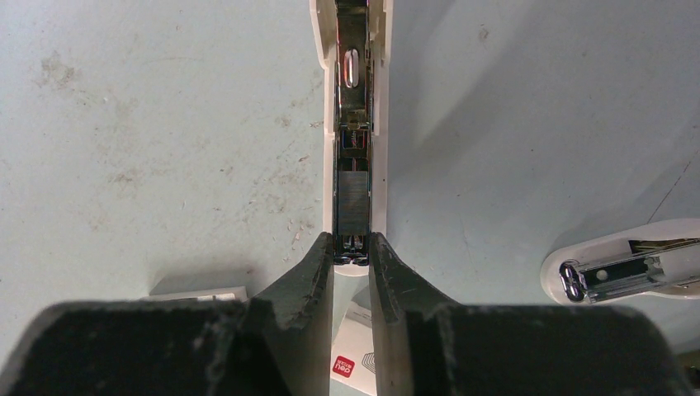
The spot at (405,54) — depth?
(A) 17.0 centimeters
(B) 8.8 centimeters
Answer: A
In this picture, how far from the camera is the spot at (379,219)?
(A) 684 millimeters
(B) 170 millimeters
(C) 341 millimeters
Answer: B
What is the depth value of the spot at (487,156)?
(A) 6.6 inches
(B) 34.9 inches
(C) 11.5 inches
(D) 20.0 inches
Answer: A
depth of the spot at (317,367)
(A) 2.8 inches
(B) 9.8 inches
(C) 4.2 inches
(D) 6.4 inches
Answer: A
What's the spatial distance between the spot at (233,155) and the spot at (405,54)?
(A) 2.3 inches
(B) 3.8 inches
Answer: B
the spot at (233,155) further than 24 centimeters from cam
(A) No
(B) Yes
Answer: A
